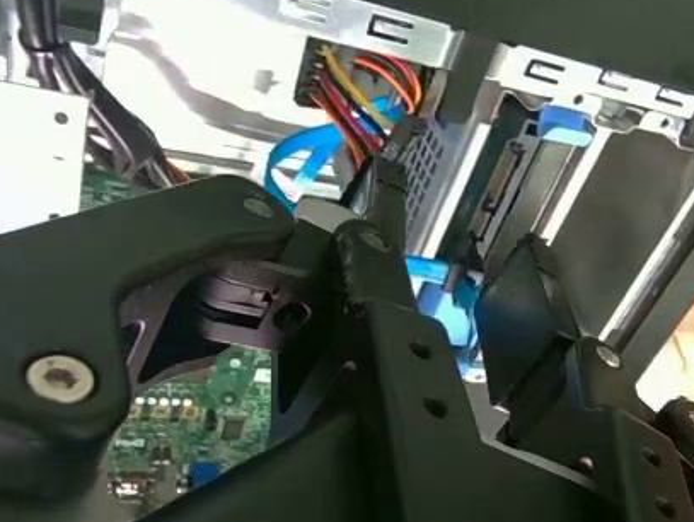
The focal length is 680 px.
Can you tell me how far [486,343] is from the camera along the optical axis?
14.4 centimetres

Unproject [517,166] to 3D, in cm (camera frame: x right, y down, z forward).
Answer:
(5.7, -3.1, 22.2)

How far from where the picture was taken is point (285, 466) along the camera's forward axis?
73 millimetres

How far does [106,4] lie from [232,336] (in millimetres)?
90

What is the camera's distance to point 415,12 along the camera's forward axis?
0.165m

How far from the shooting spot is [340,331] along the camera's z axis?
10.3cm

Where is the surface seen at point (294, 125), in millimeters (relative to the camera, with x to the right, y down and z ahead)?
(-28, -72, 368)

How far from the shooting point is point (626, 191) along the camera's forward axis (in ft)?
0.915

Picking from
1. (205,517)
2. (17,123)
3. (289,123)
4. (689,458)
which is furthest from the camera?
(289,123)

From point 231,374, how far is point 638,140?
289 mm

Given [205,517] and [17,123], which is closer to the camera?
[205,517]

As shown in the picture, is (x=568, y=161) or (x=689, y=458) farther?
(x=568, y=161)

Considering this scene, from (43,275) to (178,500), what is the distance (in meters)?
0.030

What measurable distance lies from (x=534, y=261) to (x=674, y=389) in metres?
0.481

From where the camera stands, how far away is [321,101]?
20.8 centimetres

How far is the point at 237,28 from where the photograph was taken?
33.2cm

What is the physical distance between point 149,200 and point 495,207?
153 mm

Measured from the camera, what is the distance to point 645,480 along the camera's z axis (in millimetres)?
83

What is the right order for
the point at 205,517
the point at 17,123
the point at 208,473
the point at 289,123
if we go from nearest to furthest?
the point at 205,517 → the point at 17,123 → the point at 289,123 → the point at 208,473

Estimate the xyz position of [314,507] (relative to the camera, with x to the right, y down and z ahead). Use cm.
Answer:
(-0.3, 2.5, 7.0)

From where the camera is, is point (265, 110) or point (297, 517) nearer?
point (297, 517)

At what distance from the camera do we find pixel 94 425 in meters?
0.065
